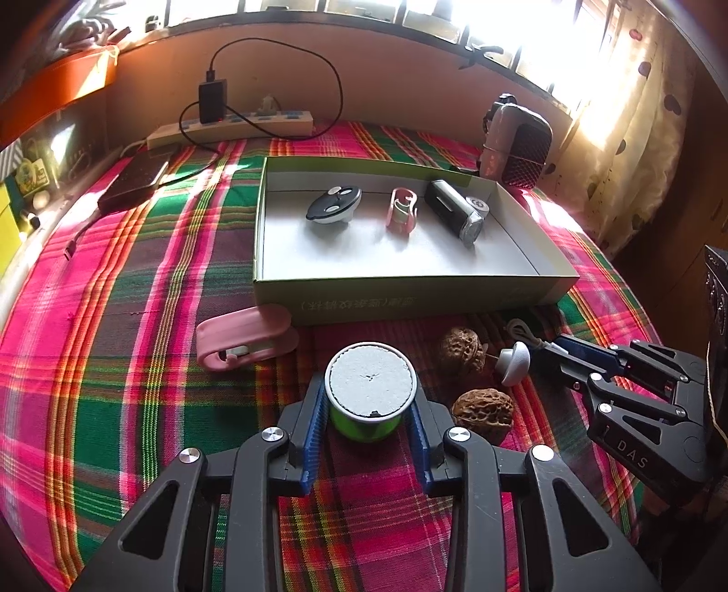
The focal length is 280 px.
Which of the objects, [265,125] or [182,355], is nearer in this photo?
[182,355]

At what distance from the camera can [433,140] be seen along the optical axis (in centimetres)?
45.6

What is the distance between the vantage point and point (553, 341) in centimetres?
16.7

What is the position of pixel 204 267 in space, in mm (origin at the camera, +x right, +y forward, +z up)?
(-103, 158, 27)

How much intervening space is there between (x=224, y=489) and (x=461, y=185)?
30.3 centimetres

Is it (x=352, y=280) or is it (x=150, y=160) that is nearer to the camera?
(x=352, y=280)

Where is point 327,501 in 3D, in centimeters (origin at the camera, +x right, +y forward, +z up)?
(-1.5, 9.6, -7.9)

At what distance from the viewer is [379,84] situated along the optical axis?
0.39 meters

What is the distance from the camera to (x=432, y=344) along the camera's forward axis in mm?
155

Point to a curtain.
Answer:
[637,128]

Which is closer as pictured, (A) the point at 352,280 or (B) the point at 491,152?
(A) the point at 352,280

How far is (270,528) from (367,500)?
0.213 ft

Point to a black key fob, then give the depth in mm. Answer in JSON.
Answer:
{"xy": [335, 205], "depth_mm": 192}

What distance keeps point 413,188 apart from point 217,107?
31.3 centimetres

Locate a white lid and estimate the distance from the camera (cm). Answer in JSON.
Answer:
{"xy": [371, 387], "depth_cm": 9.9}

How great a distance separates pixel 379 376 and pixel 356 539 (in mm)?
72

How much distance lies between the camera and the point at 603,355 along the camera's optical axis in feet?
0.43

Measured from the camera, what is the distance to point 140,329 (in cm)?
12.4

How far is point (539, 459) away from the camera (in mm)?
61

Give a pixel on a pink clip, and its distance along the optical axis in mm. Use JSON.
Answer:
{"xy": [246, 339], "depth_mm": 112}

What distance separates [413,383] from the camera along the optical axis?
10.1 cm
